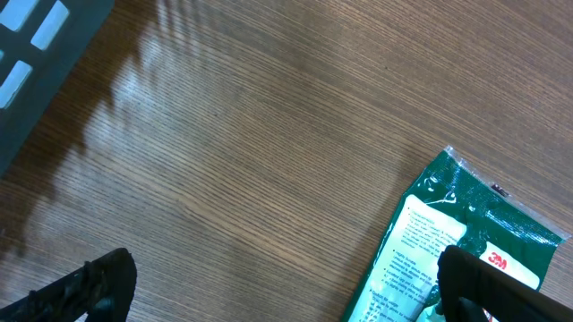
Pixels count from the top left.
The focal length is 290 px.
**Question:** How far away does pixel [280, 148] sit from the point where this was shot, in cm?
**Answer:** approx. 21.8 centimetres

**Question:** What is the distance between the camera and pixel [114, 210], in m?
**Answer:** approx. 0.198 metres

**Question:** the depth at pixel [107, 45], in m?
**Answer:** approx. 0.204 metres

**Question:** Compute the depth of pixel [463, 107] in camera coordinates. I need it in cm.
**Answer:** approx. 24.3 centimetres

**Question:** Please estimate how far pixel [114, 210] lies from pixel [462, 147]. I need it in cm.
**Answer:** approx. 27.2 centimetres

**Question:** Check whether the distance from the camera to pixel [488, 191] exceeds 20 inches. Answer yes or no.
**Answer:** no

